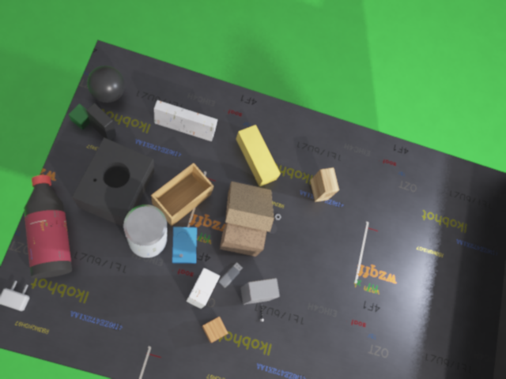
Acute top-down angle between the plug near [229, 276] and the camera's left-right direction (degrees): 48
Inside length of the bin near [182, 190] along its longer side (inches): 3
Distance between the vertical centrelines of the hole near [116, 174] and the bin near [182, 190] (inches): 4
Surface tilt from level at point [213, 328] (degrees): 0
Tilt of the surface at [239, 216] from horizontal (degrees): 42
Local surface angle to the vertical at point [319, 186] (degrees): 0
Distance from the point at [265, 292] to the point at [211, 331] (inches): 5
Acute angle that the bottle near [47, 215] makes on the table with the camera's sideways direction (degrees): 78
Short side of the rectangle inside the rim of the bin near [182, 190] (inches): 2
